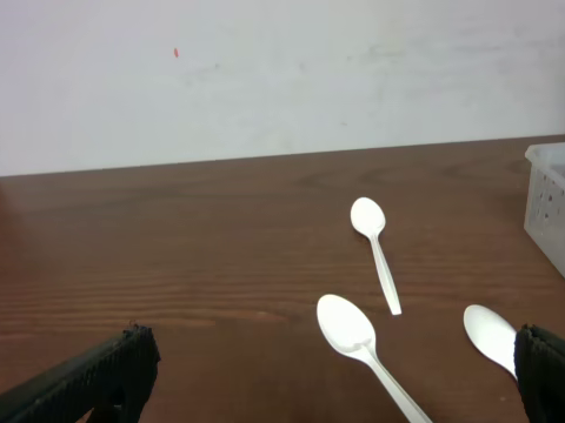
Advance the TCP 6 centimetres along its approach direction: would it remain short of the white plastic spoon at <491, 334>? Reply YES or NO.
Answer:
YES
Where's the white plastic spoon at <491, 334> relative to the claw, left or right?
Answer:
Right
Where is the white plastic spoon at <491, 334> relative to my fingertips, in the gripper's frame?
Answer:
12.2 centimetres right, then 13.7 centimetres down, then 14.7 centimetres forward
